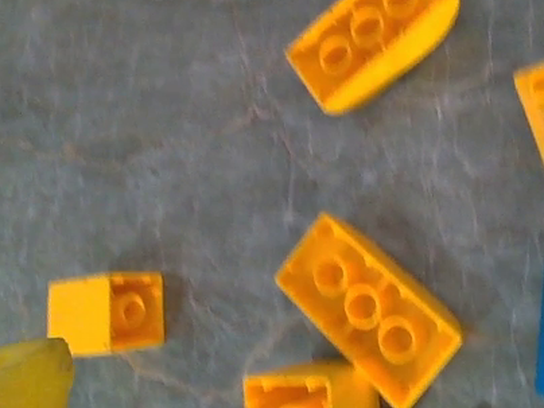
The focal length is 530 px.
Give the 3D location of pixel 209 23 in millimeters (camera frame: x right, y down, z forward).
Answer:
(-31, -91, 264)

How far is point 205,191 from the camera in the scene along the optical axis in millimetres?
251

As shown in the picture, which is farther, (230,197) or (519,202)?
(230,197)

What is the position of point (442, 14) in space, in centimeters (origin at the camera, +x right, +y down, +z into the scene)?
(6.1, -6.8, 17.9)

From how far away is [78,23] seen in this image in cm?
32.1

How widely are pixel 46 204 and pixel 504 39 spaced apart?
25.5 centimetres

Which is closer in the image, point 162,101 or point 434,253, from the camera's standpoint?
point 434,253

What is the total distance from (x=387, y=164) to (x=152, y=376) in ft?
0.48

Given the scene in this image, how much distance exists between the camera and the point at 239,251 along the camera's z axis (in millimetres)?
237

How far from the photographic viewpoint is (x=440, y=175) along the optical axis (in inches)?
7.50

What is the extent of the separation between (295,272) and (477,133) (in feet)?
0.28

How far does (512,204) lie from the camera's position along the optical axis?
176mm

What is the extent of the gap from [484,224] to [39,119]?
26.5 centimetres

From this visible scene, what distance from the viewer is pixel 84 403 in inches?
10.84

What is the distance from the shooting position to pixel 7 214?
330mm

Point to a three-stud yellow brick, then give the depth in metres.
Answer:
(369, 310), 0.182 metres

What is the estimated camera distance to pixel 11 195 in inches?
13.02
